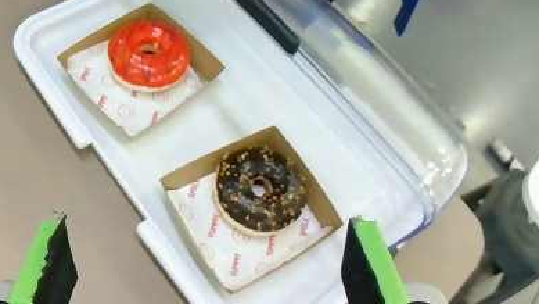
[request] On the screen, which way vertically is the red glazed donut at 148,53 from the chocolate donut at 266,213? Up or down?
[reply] up
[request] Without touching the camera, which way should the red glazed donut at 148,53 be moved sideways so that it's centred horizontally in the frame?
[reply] right
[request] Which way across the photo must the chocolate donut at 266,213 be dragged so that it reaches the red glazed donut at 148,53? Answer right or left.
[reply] left
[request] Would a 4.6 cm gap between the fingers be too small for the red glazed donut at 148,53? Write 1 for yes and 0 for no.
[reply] 1
